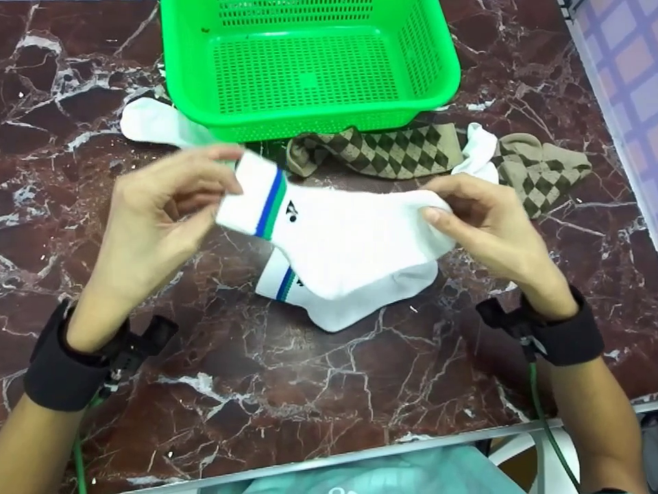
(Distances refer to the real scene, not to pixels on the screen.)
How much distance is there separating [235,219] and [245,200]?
21mm

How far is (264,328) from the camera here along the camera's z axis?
45.1 centimetres

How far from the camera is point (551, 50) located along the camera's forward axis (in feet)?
2.149

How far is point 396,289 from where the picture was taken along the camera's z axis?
468mm

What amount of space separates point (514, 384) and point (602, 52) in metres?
0.652

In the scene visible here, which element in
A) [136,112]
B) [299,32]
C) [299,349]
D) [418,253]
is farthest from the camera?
[299,32]

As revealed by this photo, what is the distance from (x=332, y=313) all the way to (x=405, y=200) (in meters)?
0.177

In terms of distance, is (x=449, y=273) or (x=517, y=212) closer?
(x=517, y=212)

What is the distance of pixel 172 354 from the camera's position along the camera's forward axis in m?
0.427

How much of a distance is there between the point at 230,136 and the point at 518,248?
14.63 inches

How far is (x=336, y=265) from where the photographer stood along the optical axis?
0.320 meters

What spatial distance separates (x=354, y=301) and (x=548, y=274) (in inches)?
8.52

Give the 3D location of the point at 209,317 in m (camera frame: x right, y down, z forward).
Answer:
(-0.150, 0.089, 0.447)

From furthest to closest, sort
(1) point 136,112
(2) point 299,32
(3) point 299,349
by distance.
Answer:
(2) point 299,32 → (1) point 136,112 → (3) point 299,349

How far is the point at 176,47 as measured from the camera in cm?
45.9

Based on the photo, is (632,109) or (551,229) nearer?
(551,229)

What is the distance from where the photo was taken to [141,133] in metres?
0.491

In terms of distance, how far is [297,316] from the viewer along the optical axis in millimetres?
462

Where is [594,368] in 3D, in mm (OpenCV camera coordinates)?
(259, 118, 354)

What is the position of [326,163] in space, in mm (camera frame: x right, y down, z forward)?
(-3, -123, 534)

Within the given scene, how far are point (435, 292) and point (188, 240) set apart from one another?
1.137ft

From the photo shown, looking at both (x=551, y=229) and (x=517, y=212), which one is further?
(x=551, y=229)

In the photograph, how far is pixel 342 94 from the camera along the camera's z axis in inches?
22.31
